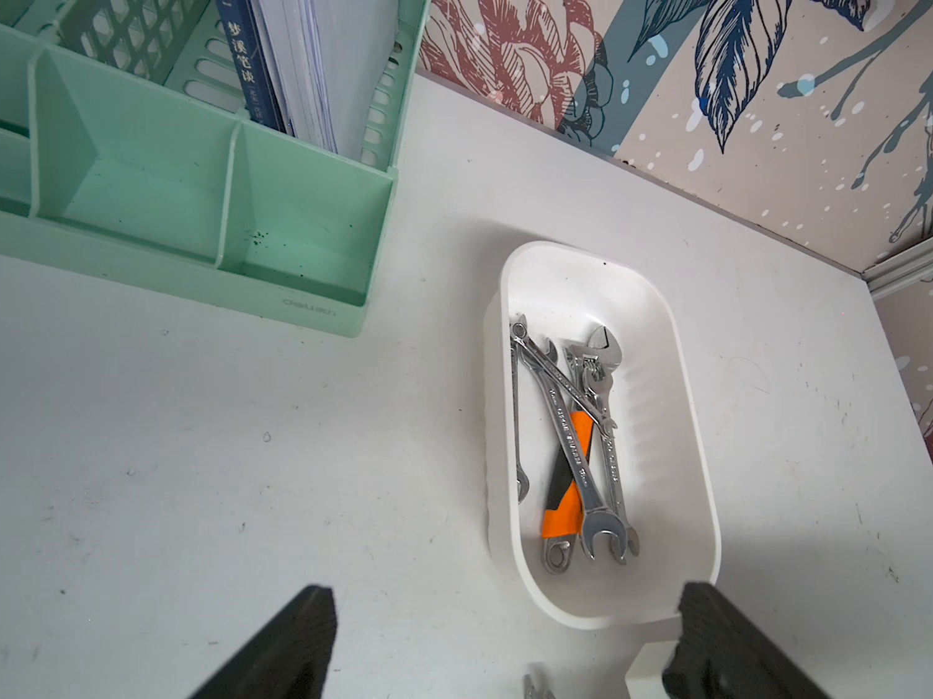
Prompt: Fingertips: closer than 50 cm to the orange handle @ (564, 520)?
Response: yes

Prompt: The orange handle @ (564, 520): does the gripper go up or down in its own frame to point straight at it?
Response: down

